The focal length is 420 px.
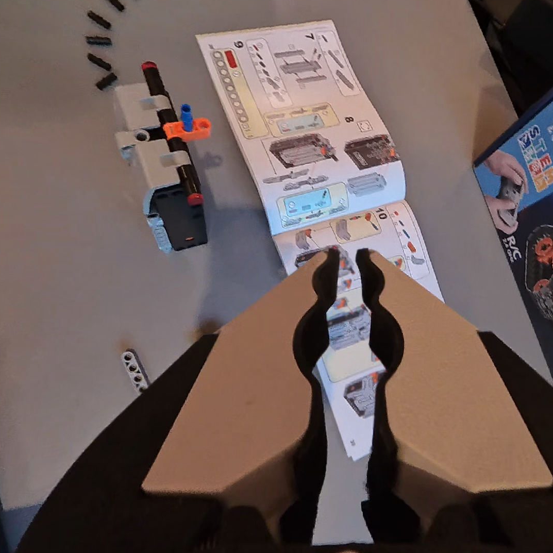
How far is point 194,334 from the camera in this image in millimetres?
319

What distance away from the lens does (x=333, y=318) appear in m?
0.327

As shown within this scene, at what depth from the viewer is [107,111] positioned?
351mm

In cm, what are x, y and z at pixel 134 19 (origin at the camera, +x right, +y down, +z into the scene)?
(-10.6, -20.4, 37.0)

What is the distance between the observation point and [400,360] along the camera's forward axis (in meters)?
0.083

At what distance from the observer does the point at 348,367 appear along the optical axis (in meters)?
0.322

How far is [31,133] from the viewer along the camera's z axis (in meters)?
0.341

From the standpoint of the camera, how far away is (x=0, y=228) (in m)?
0.324

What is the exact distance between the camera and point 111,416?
302mm

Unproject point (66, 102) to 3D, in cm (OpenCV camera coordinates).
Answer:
(-14.7, -12.7, 34.9)

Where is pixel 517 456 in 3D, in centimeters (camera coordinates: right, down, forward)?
(4.0, 3.0, 6.1)

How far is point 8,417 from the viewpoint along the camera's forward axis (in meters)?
0.297
